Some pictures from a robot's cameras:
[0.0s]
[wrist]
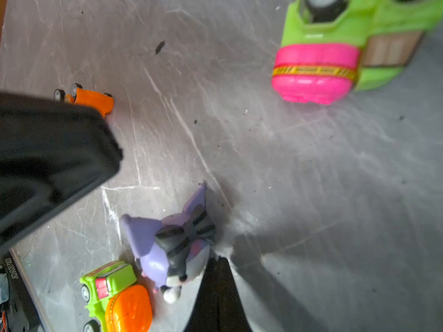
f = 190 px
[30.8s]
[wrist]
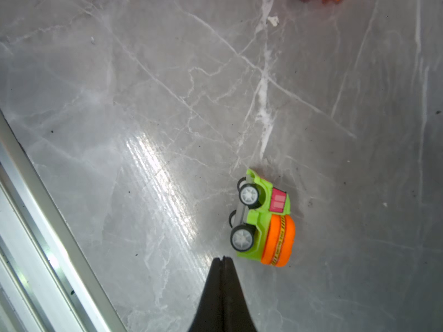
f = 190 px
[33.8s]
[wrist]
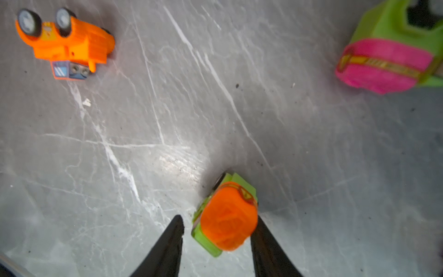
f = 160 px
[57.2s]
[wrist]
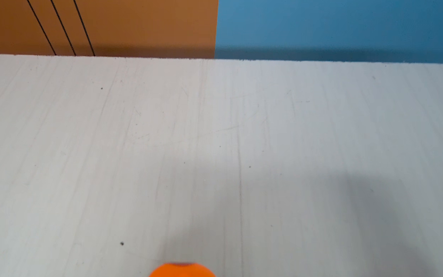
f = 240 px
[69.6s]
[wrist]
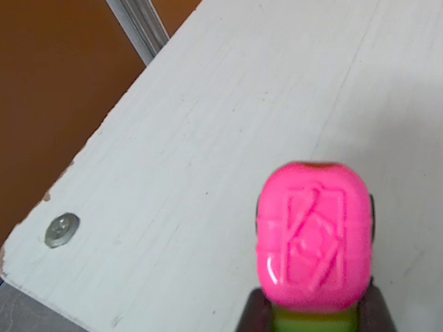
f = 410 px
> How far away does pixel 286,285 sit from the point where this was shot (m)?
roughly 0.080 metres
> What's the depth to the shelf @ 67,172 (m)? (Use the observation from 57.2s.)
roughly 0.121 metres
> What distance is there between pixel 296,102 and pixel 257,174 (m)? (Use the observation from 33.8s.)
roughly 0.051 metres
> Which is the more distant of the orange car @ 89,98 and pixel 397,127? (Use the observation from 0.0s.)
the orange car @ 89,98
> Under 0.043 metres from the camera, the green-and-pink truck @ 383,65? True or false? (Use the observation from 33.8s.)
false
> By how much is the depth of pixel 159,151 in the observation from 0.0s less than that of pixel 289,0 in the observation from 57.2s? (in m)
0.195 metres
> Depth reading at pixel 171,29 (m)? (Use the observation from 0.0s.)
roughly 0.132 metres
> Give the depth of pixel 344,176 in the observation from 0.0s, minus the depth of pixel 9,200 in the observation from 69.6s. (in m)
-0.558 metres
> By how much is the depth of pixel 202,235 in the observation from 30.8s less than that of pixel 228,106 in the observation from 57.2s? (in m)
0.027 metres
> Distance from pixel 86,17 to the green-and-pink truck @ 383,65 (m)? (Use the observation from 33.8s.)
roughly 0.183 metres
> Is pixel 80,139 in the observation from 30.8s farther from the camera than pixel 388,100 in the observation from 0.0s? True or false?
true
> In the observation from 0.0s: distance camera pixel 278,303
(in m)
roughly 0.095 metres
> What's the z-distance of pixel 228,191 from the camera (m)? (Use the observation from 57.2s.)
roughly 0.126 metres
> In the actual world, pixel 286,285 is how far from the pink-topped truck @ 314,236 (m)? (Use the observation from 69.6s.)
roughly 0.009 metres
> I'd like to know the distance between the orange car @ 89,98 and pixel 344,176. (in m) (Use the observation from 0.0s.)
roughly 0.179 metres
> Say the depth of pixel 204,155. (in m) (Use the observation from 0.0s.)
roughly 0.117 metres
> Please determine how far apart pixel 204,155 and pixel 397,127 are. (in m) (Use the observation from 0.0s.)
roughly 0.091 metres
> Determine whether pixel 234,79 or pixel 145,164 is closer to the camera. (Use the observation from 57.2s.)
pixel 145,164
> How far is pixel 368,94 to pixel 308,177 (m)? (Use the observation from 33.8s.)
roughly 0.057 metres
